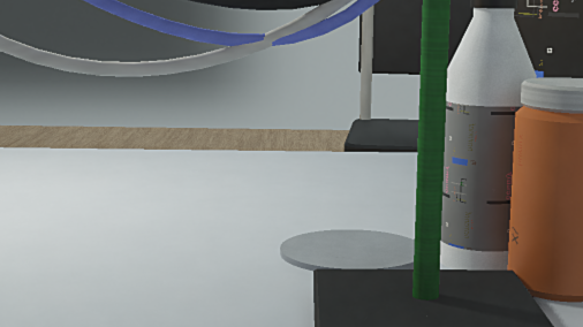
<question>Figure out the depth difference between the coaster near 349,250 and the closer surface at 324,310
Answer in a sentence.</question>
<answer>The depth gap between the surface at 324,310 and the farther coaster near 349,250 is 15.2 centimetres.</answer>
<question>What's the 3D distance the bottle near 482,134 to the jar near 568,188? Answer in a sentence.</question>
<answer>Taking depth into account, the bottle near 482,134 and the jar near 568,188 are 7.6 centimetres apart.</answer>
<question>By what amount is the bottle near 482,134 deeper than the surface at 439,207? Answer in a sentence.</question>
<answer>Along the optical axis, the bottle near 482,134 lies beyond the surface at 439,207 by 8.9 centimetres.</answer>
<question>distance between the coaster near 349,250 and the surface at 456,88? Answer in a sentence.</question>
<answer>From the coaster near 349,250 to the surface at 456,88 it is 13.4 centimetres.</answer>
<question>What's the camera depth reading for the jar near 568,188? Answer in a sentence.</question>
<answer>Along the camera's viewing axis, the jar near 568,188 is 54.6 centimetres out.</answer>
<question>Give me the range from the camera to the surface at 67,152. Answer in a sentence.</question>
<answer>The camera is separated from the surface at 67,152 by 103.4 centimetres.</answer>
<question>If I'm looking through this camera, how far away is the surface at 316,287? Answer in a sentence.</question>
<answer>The camera sees the surface at 316,287 at a depth of 54.4 centimetres.</answer>
